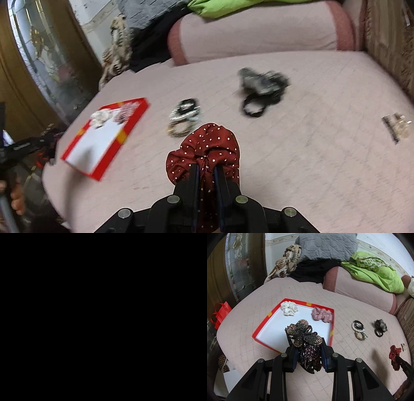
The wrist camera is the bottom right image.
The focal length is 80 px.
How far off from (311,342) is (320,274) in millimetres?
674

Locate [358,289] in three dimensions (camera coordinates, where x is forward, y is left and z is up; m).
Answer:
(0.521, -0.394, 0.246)

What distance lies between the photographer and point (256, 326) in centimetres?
28.9

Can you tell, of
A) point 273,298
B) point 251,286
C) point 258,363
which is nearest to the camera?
point 258,363

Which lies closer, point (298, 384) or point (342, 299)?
point (298, 384)

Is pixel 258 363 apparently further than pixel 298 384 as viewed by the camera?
No

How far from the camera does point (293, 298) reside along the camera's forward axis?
1.510 feet

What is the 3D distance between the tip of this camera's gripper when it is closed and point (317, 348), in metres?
0.04

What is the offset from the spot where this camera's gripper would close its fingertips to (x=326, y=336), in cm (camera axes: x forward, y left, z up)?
(15.6, -6.0, -3.1)

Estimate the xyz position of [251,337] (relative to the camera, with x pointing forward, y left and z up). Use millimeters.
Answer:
(249, 232, -72)

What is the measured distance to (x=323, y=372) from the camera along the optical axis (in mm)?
196

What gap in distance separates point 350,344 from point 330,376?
0.494 feet

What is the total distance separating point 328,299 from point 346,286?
22.4 cm

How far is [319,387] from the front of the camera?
16.2 centimetres

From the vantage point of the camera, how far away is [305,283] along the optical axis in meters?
0.61

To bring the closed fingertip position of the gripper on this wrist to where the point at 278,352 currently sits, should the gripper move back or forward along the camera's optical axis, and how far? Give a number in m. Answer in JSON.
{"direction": "forward", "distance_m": 0.094}

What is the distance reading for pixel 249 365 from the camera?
0.572 feet

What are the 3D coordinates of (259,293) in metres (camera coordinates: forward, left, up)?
(0.502, 0.392, 0.201)

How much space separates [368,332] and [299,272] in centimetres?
72.9

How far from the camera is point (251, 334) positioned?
25.8 cm

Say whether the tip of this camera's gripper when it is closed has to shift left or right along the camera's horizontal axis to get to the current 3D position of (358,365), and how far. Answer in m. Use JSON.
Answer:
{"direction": "right", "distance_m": 0.047}

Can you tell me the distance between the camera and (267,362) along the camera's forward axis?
0.213 ft

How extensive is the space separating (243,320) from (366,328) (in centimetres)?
63.6

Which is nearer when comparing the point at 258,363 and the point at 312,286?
the point at 258,363

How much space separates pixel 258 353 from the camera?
211 millimetres

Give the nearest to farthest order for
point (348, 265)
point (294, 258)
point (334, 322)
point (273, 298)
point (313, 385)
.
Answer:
1. point (313, 385)
2. point (334, 322)
3. point (273, 298)
4. point (348, 265)
5. point (294, 258)

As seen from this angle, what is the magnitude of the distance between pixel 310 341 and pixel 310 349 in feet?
0.04
